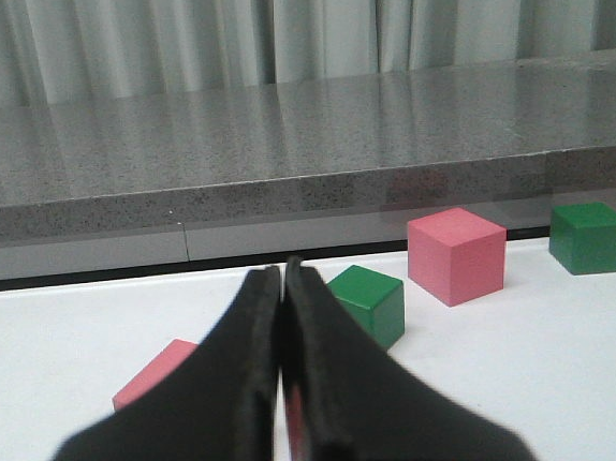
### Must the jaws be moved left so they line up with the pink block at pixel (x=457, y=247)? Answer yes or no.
no

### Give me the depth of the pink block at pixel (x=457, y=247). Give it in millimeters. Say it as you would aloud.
four hundred thirty-nine millimetres

